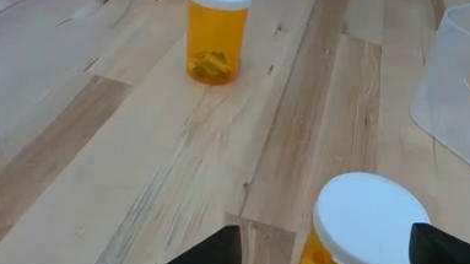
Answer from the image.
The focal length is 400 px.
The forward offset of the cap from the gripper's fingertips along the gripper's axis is 4 centimeters.
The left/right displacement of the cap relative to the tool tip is 2 centimeters right.
